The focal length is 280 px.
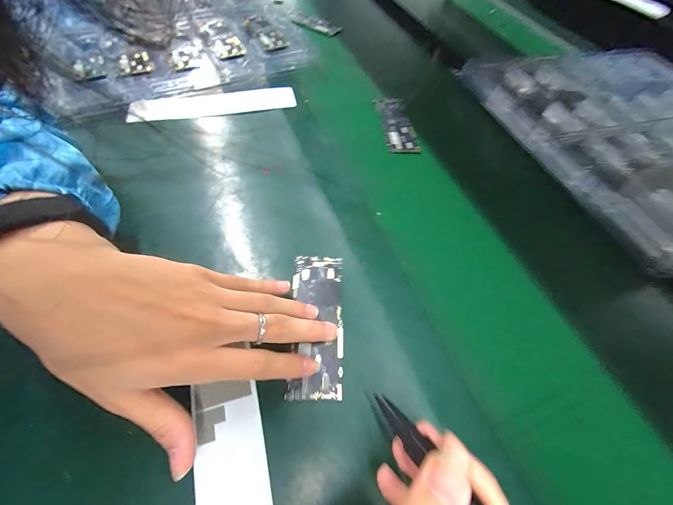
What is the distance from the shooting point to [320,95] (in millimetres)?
430

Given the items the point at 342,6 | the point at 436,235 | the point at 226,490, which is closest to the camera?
the point at 226,490

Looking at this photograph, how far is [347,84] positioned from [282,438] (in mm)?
478

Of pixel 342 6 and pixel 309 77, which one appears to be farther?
pixel 342 6

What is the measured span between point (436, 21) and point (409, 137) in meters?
0.783

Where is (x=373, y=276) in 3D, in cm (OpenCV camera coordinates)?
(3.6, 2.4, 27.6)

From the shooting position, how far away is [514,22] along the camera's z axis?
0.705 metres

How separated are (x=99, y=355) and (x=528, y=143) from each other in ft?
1.685

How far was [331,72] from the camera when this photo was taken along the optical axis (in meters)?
0.462

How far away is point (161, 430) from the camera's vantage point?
0.169 m

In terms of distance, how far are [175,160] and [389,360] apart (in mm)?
354

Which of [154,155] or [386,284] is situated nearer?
[386,284]

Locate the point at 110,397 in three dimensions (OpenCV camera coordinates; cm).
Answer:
(-12.8, 8.3, 16.1)

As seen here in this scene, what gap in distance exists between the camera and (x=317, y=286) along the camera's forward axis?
0.865ft

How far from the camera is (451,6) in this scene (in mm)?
796

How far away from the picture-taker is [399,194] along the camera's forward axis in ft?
1.106

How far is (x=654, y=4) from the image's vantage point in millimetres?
612

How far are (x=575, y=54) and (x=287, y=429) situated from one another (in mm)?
815

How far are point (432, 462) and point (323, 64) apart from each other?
0.527 m

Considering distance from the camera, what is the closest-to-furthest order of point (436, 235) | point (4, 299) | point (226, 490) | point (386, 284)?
point (4, 299) → point (226, 490) → point (386, 284) → point (436, 235)

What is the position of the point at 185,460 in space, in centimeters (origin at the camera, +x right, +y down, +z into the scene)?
(-8.9, 12.3, 16.7)

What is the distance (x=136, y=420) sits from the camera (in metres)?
0.167
